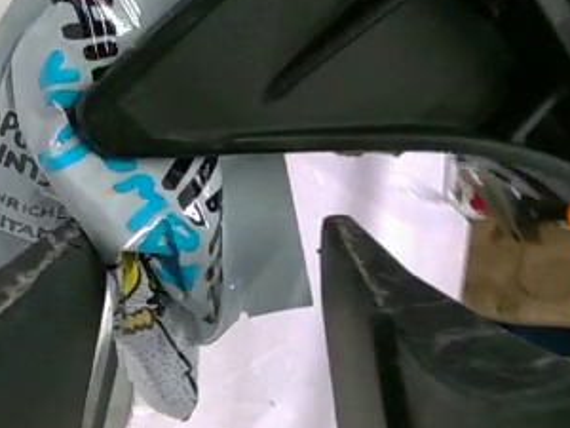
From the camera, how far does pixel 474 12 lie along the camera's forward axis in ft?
0.468

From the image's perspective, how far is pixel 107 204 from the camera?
0.132 m

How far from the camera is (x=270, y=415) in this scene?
0.423 meters

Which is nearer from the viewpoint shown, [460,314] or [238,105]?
[460,314]

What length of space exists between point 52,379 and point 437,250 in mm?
670

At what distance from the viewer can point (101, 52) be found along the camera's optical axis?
0.132 metres

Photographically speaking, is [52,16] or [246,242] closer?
[52,16]

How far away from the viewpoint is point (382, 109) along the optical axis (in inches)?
5.64

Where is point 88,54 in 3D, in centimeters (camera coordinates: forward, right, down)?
(13.1, -3.6, -2.9)

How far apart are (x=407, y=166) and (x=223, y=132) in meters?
0.510

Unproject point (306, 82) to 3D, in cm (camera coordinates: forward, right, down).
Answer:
(13.7, 0.4, -2.4)

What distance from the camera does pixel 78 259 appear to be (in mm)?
125

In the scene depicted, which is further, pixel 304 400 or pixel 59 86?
pixel 304 400

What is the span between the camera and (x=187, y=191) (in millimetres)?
139

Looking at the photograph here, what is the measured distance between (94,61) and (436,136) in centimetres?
6.6

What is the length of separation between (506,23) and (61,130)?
0.086m

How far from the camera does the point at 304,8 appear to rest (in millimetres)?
133

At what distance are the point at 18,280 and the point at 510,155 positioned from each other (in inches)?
3.76

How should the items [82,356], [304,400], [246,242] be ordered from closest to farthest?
[82,356] < [246,242] < [304,400]

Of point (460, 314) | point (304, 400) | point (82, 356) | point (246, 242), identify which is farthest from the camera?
point (304, 400)

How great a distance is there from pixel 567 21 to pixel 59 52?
9.3 cm

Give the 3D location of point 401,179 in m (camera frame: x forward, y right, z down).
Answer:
(0.617, 0.095, -0.029)

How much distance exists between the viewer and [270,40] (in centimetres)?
13.3
